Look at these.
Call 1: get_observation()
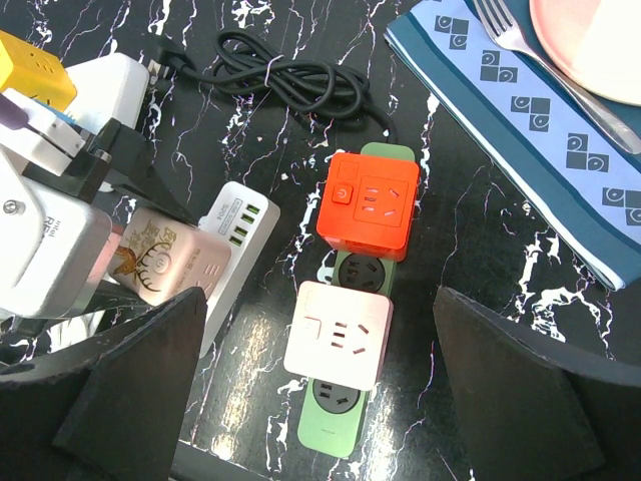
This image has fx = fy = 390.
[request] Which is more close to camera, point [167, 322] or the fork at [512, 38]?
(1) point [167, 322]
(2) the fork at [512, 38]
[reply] (1)
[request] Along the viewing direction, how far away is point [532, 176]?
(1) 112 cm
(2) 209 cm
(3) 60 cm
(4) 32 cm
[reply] (4)
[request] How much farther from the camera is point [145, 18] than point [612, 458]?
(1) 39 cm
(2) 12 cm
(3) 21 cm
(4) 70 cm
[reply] (1)
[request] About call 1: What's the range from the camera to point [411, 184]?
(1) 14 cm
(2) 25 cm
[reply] (2)
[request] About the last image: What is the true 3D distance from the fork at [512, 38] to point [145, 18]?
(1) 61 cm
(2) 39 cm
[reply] (2)
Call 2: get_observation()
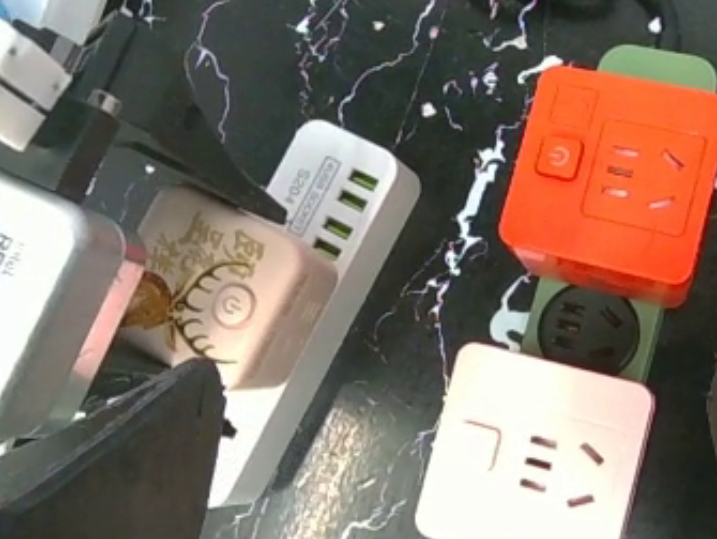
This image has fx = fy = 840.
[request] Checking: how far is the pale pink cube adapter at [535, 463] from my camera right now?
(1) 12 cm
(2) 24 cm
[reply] (2)
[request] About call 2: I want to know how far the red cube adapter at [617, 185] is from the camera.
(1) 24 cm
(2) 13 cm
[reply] (1)
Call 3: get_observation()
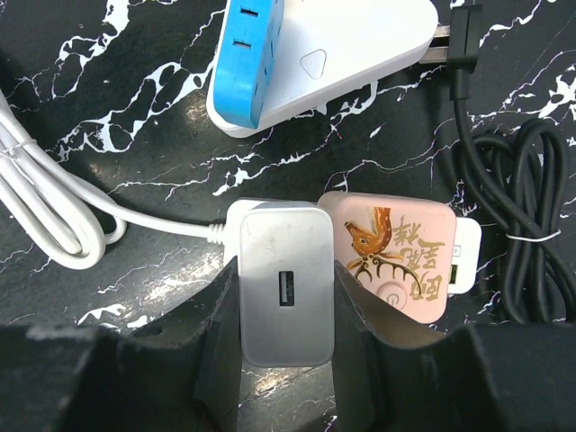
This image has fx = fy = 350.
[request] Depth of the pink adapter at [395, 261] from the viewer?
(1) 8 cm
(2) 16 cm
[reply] (2)
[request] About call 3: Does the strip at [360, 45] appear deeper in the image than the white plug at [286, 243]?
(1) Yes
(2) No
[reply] (1)
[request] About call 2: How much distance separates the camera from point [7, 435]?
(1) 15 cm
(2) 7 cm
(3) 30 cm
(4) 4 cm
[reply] (1)
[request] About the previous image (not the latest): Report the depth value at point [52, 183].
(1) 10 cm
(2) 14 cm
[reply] (2)
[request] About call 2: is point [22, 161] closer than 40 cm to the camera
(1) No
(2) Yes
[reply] (2)
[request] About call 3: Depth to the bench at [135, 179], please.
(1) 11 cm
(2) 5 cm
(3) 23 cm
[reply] (3)
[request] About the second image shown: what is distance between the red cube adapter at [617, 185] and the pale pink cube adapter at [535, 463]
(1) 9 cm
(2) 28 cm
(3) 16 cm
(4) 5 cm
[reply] (1)
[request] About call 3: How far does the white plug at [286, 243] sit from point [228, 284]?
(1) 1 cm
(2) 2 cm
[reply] (2)
